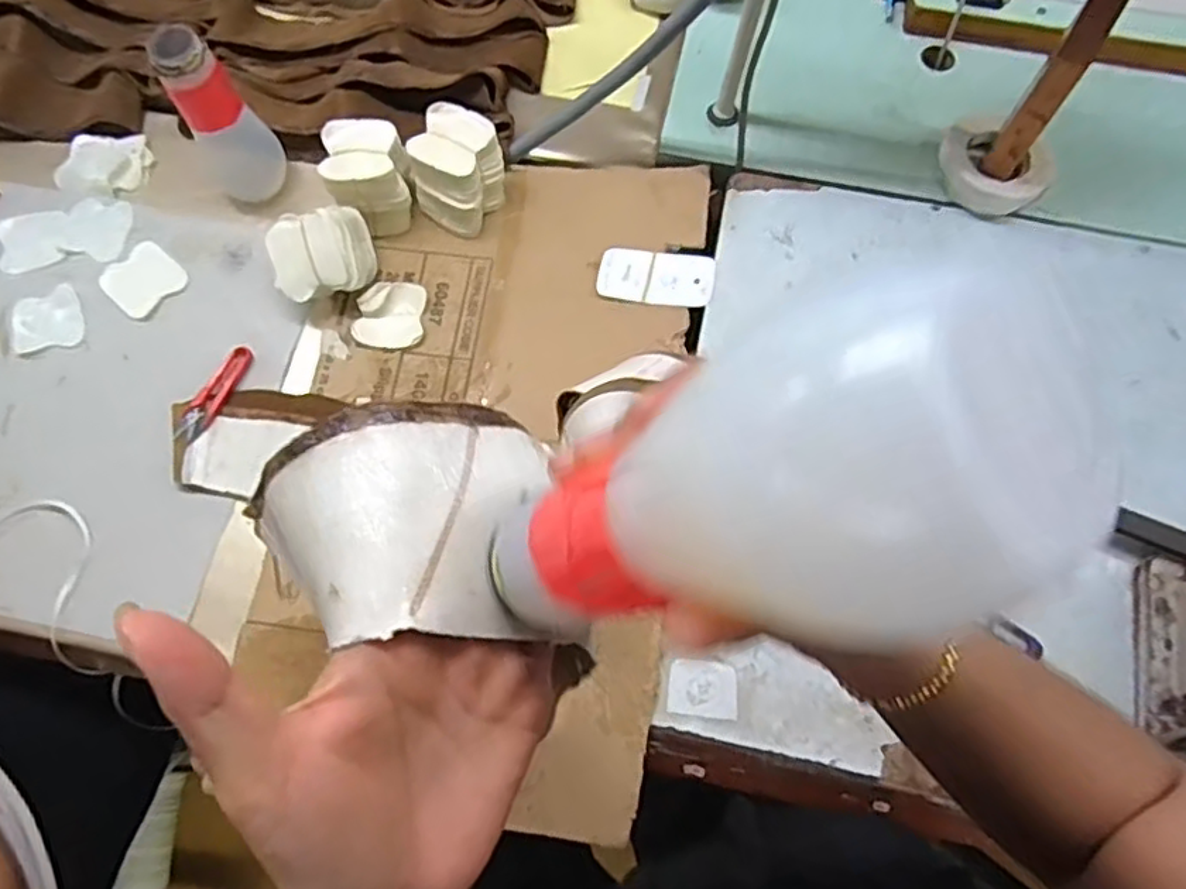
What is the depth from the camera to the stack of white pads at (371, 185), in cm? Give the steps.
Edge pixels: (375, 119), (375, 237)
Physical size across the view ≈ 11.1 cm
Size in pixels = 237 − 119 = 118 px
Focal length ≈ 790 px
Distance = focal length × physical size / size in pixels = 790 × 11.1 / 118 = 74.3 cm
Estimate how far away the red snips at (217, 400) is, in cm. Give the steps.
Edge pixels: (252, 350), (176, 440)
Physical size across the view ≈ 10.6 cm
Size in pixels = √((252 − 176)² + (440 − 350)²) = 118 px
Distance = focal length × physical size / size in pixels = 790 × 10.6 / 118 = 71.0 cm
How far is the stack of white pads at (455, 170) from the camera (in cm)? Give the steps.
Edge pixels: (456, 104), (456, 235)
Physical size across the view ≈ 12.3 cm
Size in pixels = 235 − 104 = 131 px
Distance = focal length × physical size / size in pixels = 790 × 12.3 / 131 = 74.2 cm
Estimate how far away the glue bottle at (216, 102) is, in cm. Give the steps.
Edge pixels: (158, 27), (272, 198)
Physical size across the view ≈ 18.6 cm
Size in pixels = √((272 − 158)² + (198 − 27)²) = 206 px
Distance = focal length × physical size / size in pixels = 790 × 18.6 / 206 = 71.3 cm
